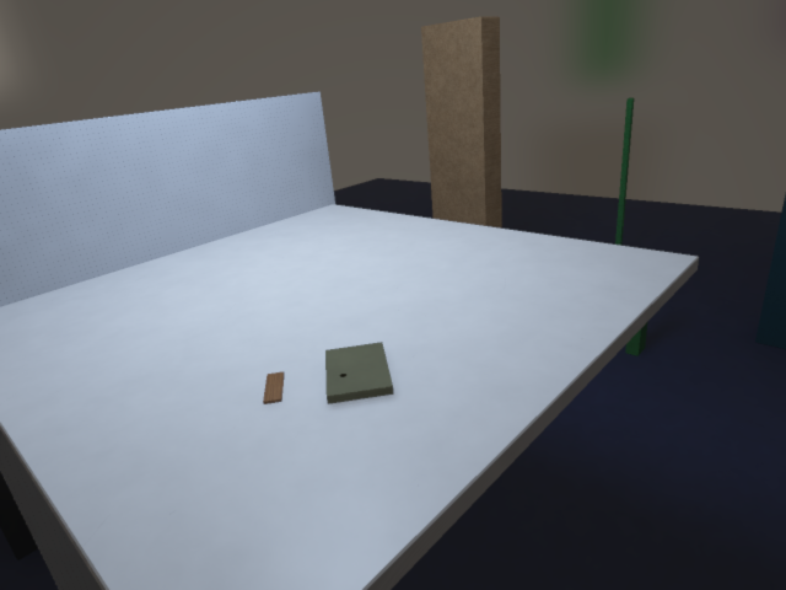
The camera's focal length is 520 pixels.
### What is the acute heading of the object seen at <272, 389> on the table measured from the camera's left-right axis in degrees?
82°

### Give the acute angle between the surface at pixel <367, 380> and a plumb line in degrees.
90°

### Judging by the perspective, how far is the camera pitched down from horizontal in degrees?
23°

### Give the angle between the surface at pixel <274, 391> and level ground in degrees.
0°

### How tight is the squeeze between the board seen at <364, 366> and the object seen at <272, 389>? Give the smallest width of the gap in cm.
6.0 cm

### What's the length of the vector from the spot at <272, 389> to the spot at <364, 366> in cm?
12.9 cm

